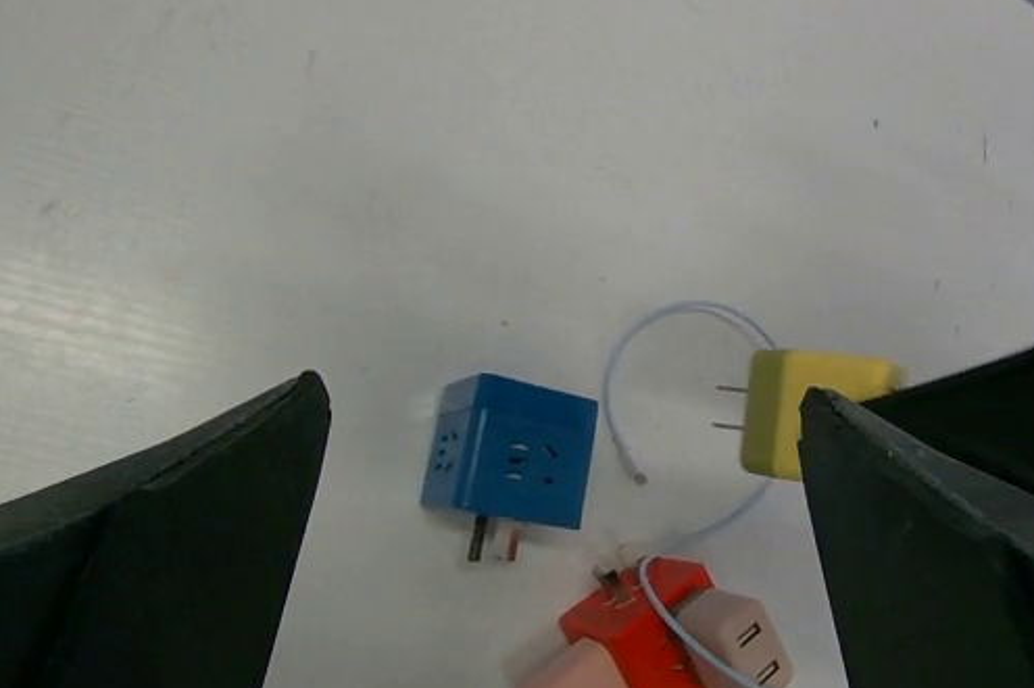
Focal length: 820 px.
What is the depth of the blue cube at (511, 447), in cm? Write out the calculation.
Real span ~ 5.8 cm
Edges: (499, 517), (523, 382)
Span in the image = sqrt((523 - 499)**2 + (517 - 382)**2) = 137 px
Distance = focal length * real span / span in the image = 820 * 5.8 / 137 = 34.7 cm
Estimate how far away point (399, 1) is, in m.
0.432
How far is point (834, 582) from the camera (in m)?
0.127
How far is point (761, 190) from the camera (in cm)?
52.4
